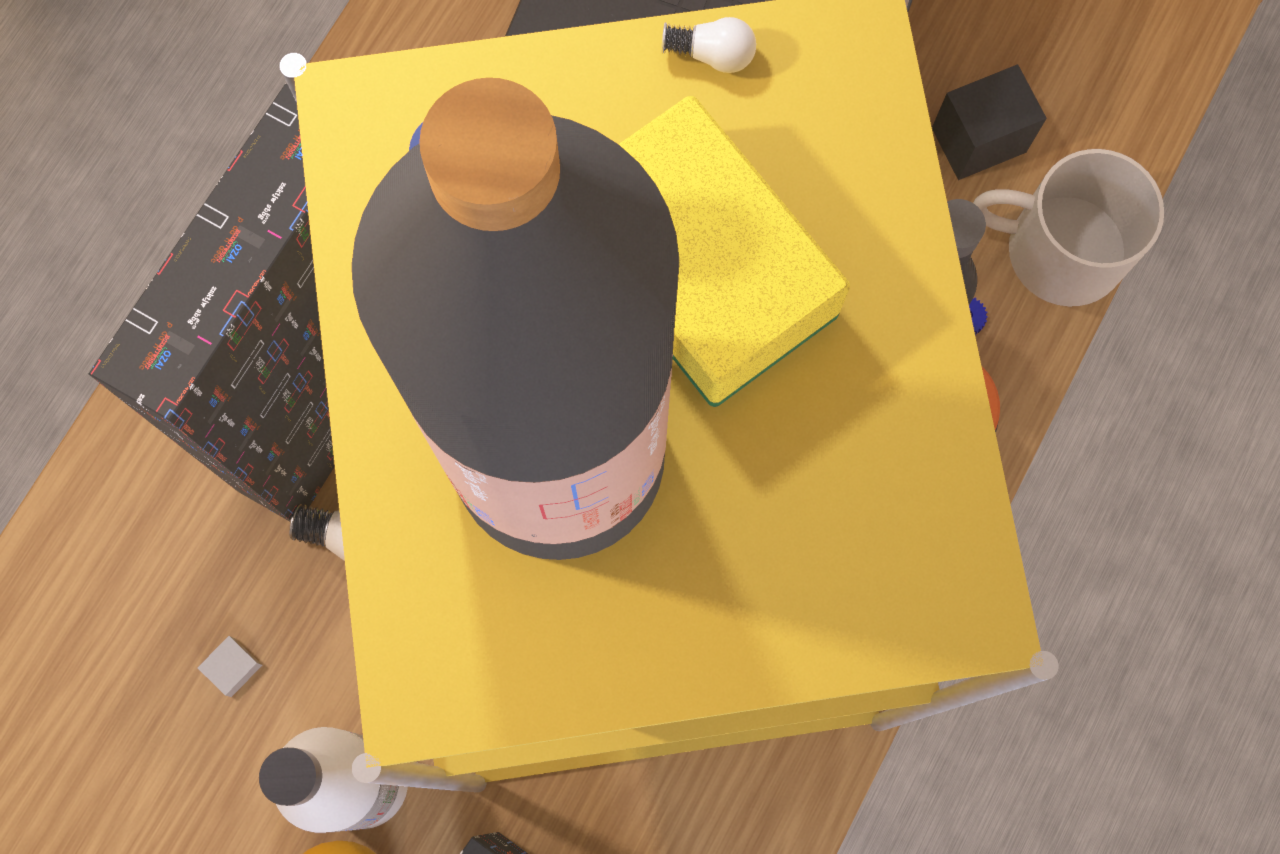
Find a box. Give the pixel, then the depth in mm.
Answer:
[238, 330], 804 mm

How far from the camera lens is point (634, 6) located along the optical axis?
115.8cm

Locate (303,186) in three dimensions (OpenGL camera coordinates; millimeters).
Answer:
(-177, 126, -811)

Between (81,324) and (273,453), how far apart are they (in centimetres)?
105.0

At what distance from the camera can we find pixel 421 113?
0.68 metres

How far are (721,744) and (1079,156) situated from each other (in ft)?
1.53

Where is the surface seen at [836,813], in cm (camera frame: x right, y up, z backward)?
(13.1, -25.8, -103.0)

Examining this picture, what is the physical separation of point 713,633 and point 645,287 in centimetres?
25.6

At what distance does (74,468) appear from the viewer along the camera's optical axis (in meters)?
1.09

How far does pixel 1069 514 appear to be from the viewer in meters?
1.83

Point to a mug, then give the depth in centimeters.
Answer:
(1085,221), 112.6 centimeters

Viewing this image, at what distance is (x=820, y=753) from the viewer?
1.04m

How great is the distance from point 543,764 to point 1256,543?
1126mm

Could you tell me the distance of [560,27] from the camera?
1154 millimetres

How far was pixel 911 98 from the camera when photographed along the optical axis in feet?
2.23

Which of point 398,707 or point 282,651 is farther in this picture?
point 282,651

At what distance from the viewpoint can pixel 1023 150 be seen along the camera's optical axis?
1.14 m

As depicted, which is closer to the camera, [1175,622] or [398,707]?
[398,707]

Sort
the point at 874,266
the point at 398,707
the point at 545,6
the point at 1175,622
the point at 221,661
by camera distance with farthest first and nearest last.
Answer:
the point at 1175,622
the point at 545,6
the point at 221,661
the point at 874,266
the point at 398,707
